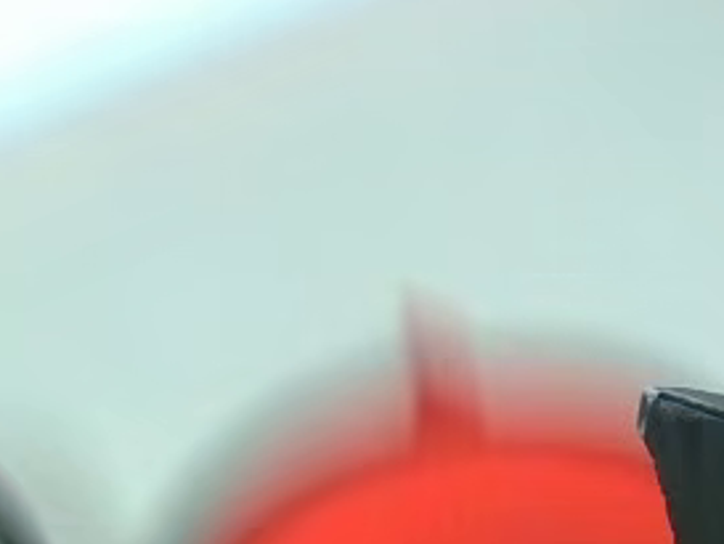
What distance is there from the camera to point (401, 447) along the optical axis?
0.315 meters

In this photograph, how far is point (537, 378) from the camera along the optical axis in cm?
32.9

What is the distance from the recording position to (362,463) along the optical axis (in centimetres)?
31.3

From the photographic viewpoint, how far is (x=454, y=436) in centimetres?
31.5

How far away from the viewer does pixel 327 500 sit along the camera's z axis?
0.302 meters

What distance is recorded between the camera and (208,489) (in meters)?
0.314

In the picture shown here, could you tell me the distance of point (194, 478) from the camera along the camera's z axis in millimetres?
320
